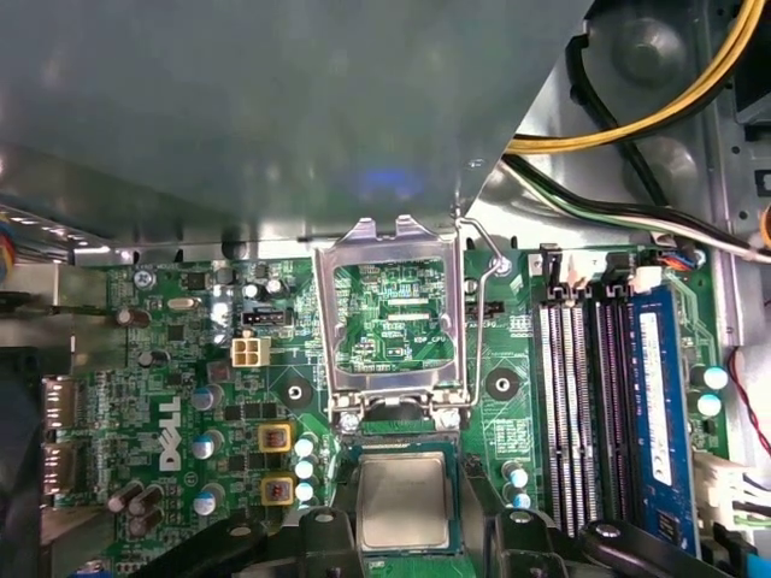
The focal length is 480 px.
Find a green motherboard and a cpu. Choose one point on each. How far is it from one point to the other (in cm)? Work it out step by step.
Green motherboard: at (168, 363), depth ≈ 17.5 cm
Cpu: at (402, 499), depth ≈ 16.3 cm
Difference in the image plane ≈ 9.7 cm
Depth difference = 17.5 - 16.3 = 1.2 cm
Straight-line distance = √(difference in the image plane² + depth difference²) = √(9.7² + 1.2²) = 9.8 cm
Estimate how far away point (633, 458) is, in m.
0.16
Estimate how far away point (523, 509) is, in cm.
11.3
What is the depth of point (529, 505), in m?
0.16
